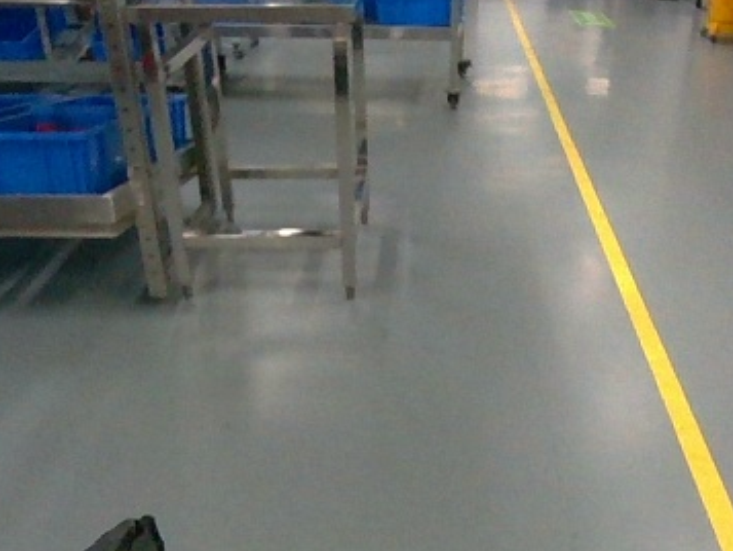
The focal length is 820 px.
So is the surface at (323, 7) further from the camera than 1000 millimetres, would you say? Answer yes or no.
yes

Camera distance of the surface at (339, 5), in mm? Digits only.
2036

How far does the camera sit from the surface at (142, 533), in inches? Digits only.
4

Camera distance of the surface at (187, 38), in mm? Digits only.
2461

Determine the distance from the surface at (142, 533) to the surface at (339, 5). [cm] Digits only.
205

